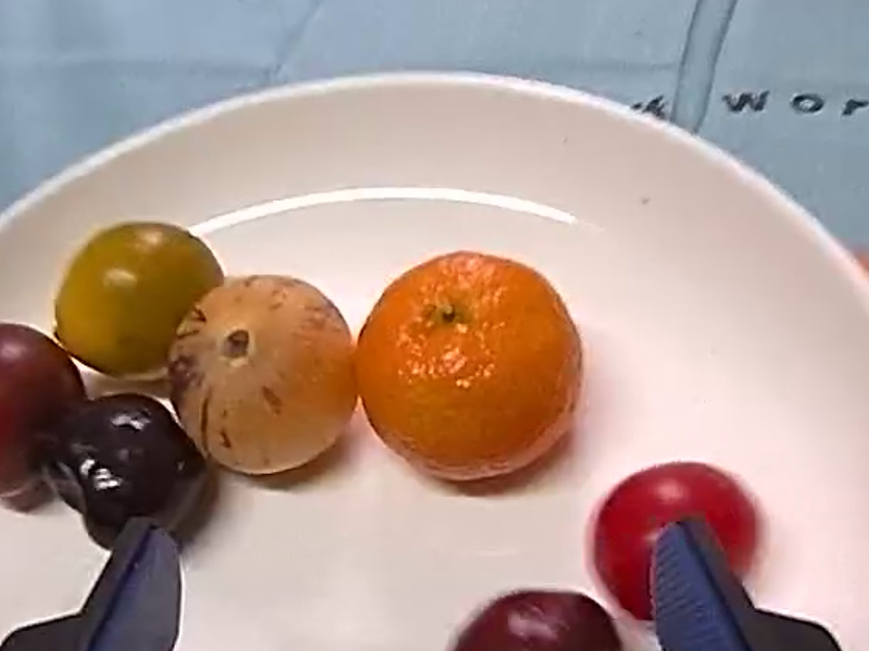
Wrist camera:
- the orange located at (473, 349) measured width: 4.4 centimetres.
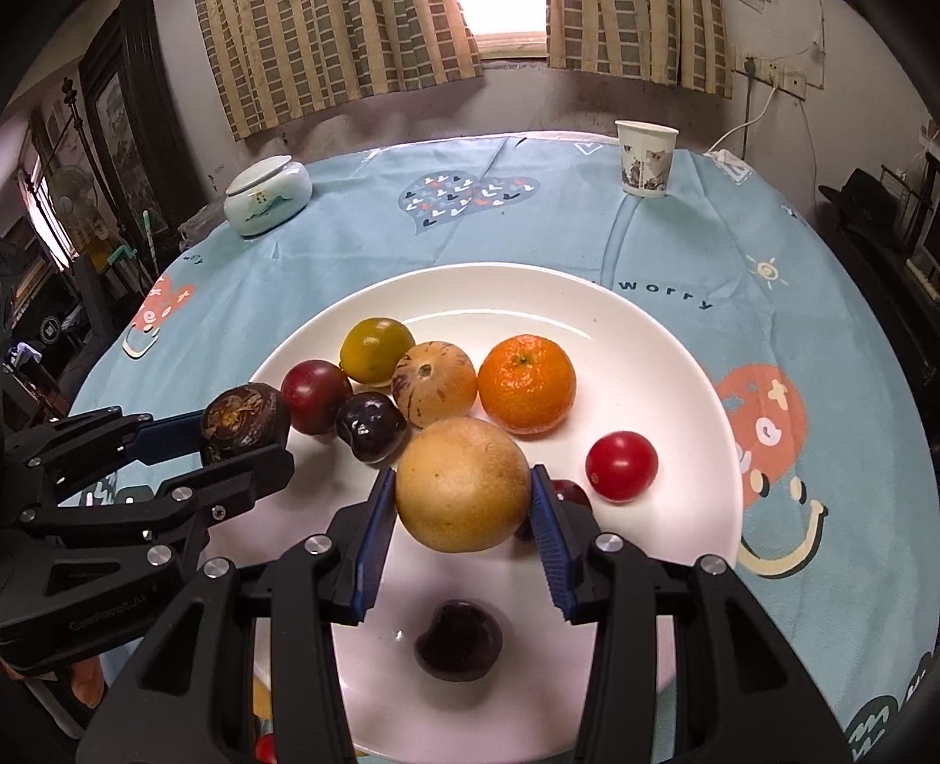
- the tan round fruit located at (465, 481) measured width: 4.2 centimetres.
